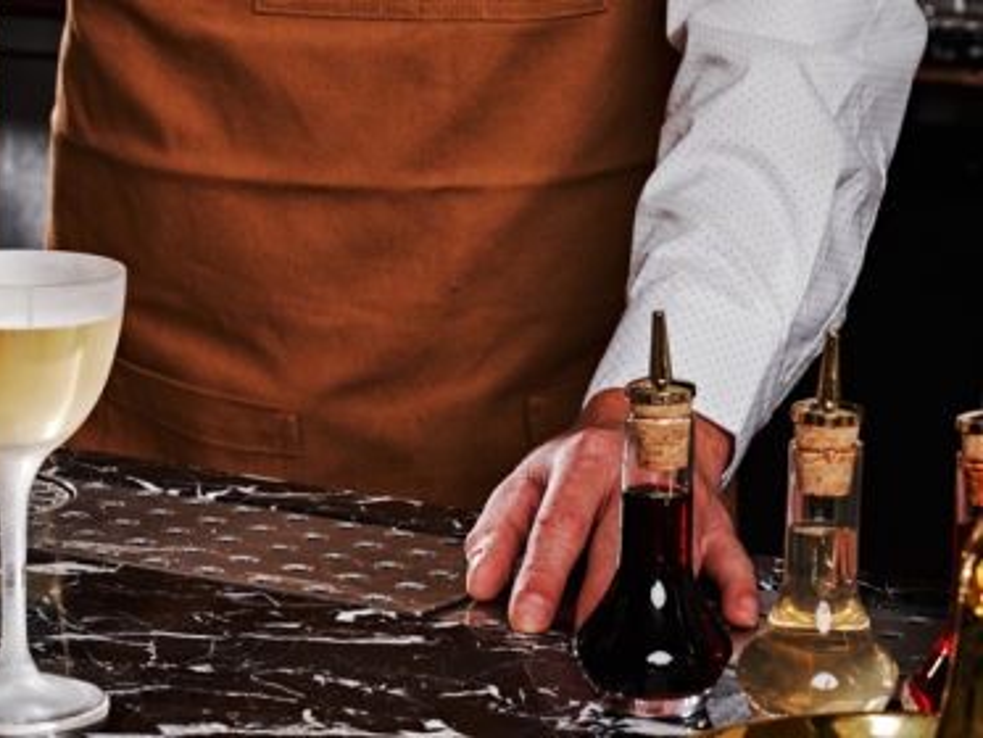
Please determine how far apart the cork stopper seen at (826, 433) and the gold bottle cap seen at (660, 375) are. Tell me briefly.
Around 7 cm.

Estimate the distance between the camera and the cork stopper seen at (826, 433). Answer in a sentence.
I'd say 118 cm.

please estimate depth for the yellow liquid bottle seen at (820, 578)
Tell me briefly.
Looks like 118 cm.

